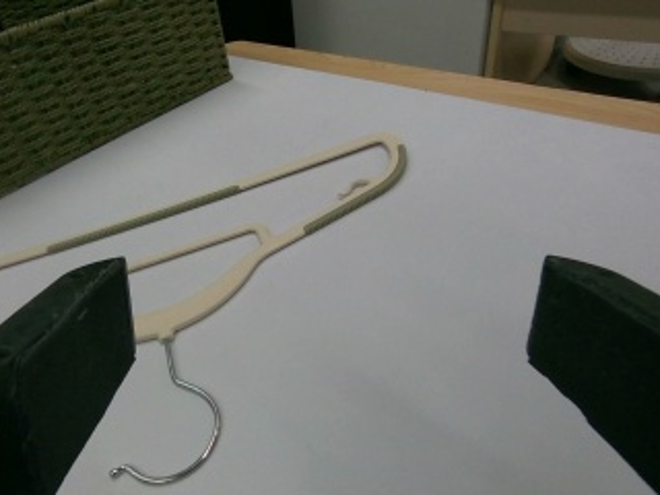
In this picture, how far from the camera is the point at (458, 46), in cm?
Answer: 143.9 centimetres.
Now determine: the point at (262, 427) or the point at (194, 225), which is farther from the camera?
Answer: The point at (194, 225).
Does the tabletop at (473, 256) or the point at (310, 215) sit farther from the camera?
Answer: The point at (310, 215).
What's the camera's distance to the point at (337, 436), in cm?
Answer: 19.5 centimetres.
